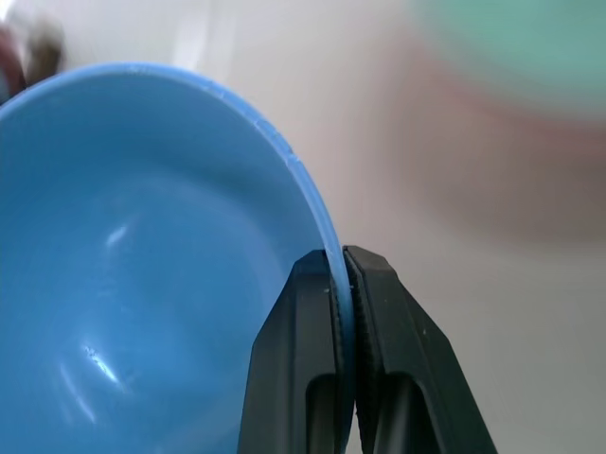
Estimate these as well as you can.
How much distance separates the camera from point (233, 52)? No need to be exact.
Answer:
About 24 cm.
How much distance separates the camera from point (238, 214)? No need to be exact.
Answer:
About 12 cm.
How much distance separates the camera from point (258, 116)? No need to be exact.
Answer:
About 8 cm.
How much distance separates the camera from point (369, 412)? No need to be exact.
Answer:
About 6 cm.
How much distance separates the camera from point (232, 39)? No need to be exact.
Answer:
About 24 cm.
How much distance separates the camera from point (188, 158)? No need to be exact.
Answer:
About 12 cm.
